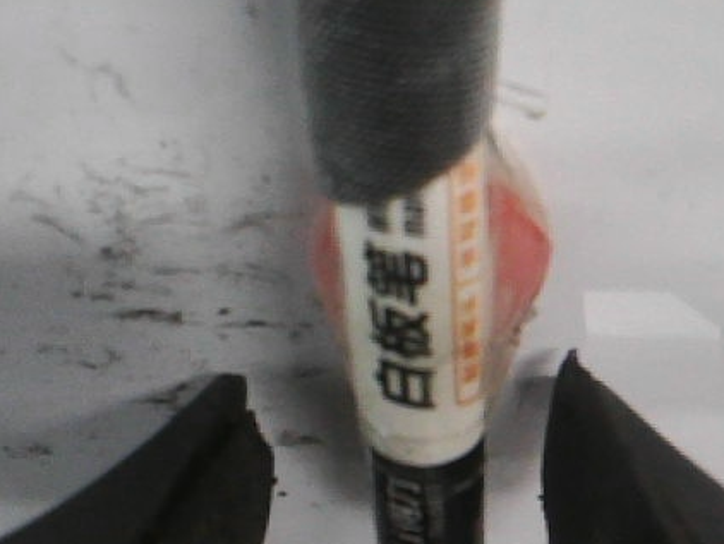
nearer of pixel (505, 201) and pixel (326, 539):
pixel (505, 201)
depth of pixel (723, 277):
4.4 in
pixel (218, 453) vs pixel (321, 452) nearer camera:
pixel (218, 453)
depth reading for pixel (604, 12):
3.6 in
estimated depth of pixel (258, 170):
4.2 in
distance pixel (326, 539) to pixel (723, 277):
3.0 in
